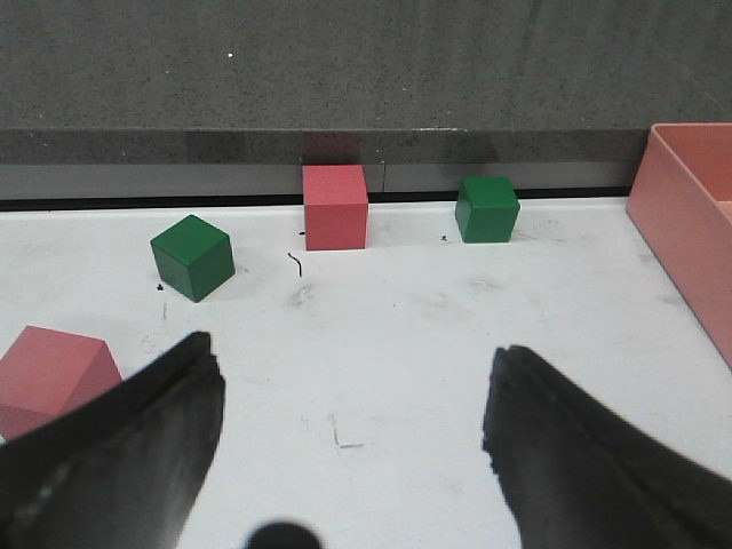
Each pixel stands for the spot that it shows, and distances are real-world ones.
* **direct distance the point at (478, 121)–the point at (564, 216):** 5.8 inches
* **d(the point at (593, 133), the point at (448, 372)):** 11.7 inches
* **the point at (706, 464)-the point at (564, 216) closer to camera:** the point at (706, 464)
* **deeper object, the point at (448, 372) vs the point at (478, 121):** the point at (478, 121)
